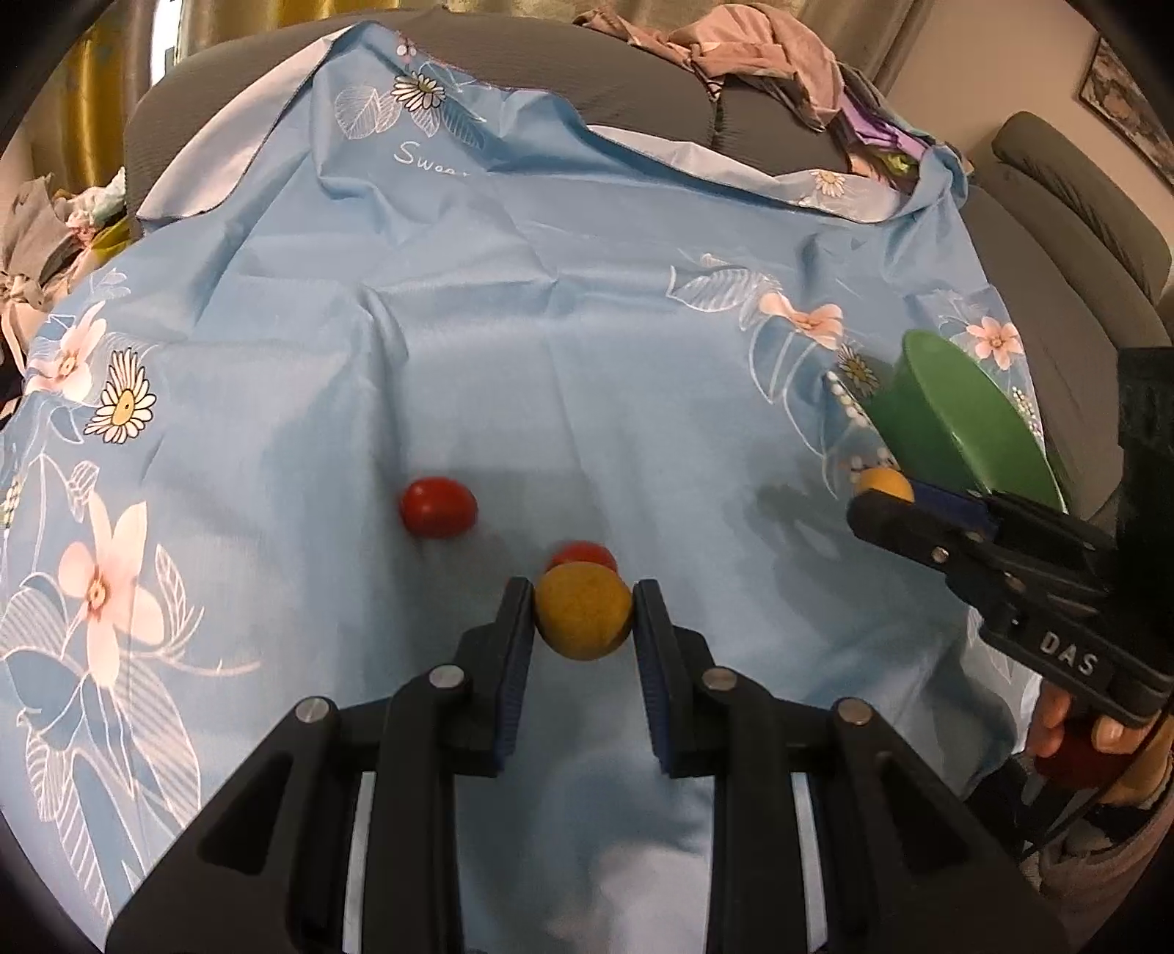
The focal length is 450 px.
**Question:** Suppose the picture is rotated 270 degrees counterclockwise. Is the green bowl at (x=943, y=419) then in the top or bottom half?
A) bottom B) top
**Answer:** A

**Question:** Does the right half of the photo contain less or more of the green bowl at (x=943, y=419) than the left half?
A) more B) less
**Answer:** A

